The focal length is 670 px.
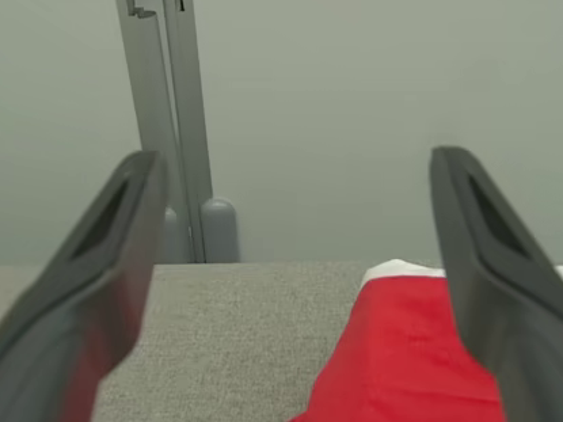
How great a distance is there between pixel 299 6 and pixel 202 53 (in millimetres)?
104

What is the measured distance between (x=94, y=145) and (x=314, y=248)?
262 millimetres

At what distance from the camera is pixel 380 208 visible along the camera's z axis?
0.716 meters

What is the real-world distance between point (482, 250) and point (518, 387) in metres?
0.017

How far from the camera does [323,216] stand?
0.724 meters

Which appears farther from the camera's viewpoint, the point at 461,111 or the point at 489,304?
the point at 461,111

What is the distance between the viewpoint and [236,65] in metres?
0.628

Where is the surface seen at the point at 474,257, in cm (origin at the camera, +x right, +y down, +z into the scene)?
(2.4, 0.6, 8.5)

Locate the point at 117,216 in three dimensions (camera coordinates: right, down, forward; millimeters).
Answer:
(-23, 1, 96)

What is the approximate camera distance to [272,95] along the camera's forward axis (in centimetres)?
64.5

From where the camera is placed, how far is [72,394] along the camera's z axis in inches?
3.11

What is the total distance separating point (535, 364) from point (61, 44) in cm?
63.1

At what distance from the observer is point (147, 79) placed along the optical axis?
2.120 feet

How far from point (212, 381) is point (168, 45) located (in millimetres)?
367

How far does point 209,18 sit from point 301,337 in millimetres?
336

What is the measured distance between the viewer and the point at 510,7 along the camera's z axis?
583 mm

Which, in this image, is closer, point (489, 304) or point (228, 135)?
point (489, 304)

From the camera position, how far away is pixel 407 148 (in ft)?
2.203

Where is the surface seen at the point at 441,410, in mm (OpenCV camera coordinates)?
(60, 74, 264)

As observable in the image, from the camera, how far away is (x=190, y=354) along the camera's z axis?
0.381m
